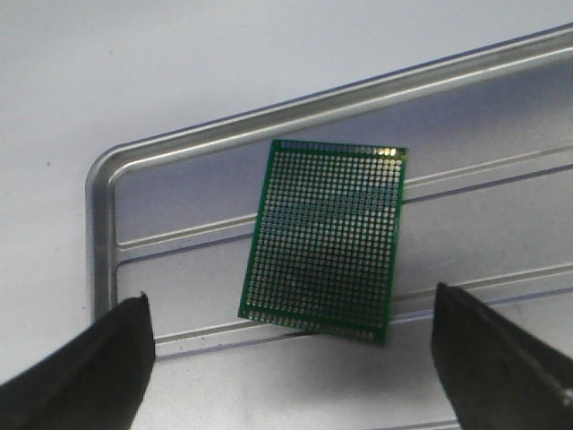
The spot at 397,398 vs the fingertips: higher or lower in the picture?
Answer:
lower
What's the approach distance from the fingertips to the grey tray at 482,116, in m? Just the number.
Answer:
0.090
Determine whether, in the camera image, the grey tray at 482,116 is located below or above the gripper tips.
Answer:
above
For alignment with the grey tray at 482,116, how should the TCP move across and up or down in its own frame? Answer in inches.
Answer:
right by 3.1 / up by 1.6
